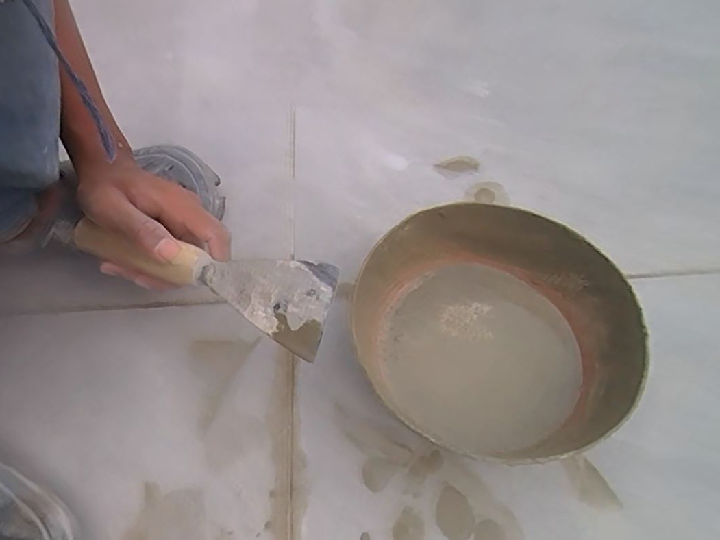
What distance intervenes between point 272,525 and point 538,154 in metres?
0.432

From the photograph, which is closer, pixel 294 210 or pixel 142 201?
pixel 142 201

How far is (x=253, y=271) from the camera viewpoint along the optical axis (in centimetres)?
31.9

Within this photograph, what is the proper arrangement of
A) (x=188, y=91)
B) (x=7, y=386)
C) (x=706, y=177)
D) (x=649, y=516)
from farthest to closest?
(x=188, y=91) → (x=706, y=177) → (x=7, y=386) → (x=649, y=516)

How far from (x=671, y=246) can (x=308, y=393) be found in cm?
36.2

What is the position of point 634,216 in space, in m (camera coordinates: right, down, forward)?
(0.259, -0.050, 0.450)

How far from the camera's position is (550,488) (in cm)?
32.1

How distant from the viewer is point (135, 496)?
1.037 feet

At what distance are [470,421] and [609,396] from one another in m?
0.092

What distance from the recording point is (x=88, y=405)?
0.349 meters

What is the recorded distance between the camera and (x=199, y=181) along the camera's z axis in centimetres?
41.1

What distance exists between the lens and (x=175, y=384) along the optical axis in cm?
35.8

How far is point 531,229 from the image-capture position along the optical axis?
366 mm

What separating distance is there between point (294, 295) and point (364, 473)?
0.138 metres

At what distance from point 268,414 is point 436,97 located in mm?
398

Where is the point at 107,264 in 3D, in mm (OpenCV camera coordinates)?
(-202, -5, 355)

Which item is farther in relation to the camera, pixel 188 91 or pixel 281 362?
pixel 188 91

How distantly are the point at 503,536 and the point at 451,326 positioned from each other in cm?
15.1

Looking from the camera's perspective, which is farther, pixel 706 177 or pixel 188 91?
pixel 188 91

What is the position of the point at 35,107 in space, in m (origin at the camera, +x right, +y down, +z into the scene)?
(-0.187, -0.093, 0.253)

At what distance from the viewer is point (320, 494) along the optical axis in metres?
0.319

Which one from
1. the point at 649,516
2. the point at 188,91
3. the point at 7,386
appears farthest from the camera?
the point at 188,91

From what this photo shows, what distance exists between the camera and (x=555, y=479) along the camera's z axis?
0.324 meters
